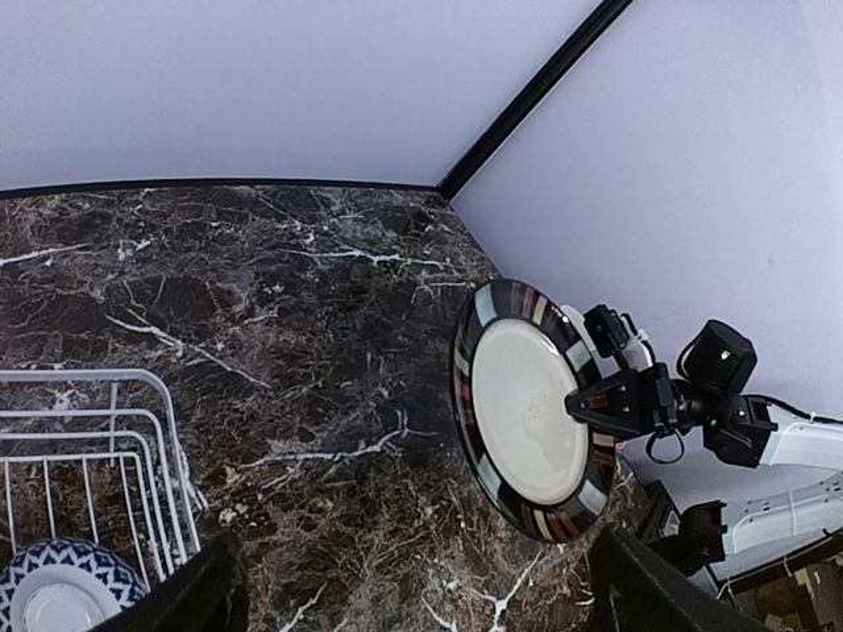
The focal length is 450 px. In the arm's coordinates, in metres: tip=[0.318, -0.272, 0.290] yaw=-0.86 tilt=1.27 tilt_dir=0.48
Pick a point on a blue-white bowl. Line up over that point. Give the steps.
Blue-white bowl: pixel (66, 585)
Going straight down, the gripper lands at: (202, 613)
Gap right in the image ~ -0.093 m
Gap up in the image ~ -0.014 m, ignoring height (the point only appears above the landing spot because of the viewpoint)
Image right, in the arm's axes = (cos(yaw), sin(yaw)) = (cos(-0.86), sin(-0.86)) = (0.652, -0.758)
Image up, in the arm's axes = (-sin(yaw), cos(yaw)) = (0.758, 0.652)
Move = gap right * image right + gap up * image up = -0.093 * (0.652, -0.758) + (-0.014) * (0.758, 0.652) = (-0.071, 0.061) m
Goal = tip + move = (0.318, -0.272) + (-0.071, 0.061) = (0.247, -0.211) m
Length of the move = sqrt((-0.071)**2 + 0.061**2) = 0.094 m
Lined up to begin with (within 0.02 m)? 0.094 >= 0.02, so no
